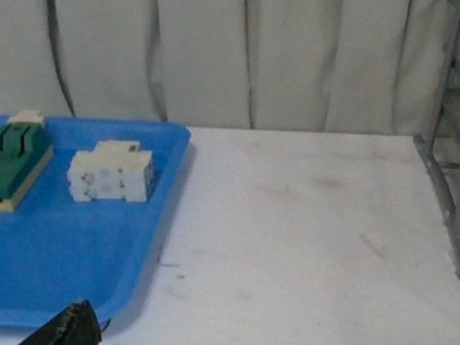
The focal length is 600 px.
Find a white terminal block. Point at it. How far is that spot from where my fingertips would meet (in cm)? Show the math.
Where the fingertips would meet: pixel (328, 309), depth ≈ 10.2 cm
White terminal block: pixel (115, 171), depth ≈ 58.9 cm
Ahead = object depth - fingertip depth = 58.9 - 10.2 = 48.7 cm
Right of the fingertips ≈ -16.7 cm
Down from the fingertips ≈ -3.4 cm
Straight-line distance = sqrt(ahead^2 + right^2 + down^2) = sqrt(48.7^2 + (-16.7)^2 + (-3.4)^2) = 51.6 cm
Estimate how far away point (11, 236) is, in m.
0.550
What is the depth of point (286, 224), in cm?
58.4
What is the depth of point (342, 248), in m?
0.553
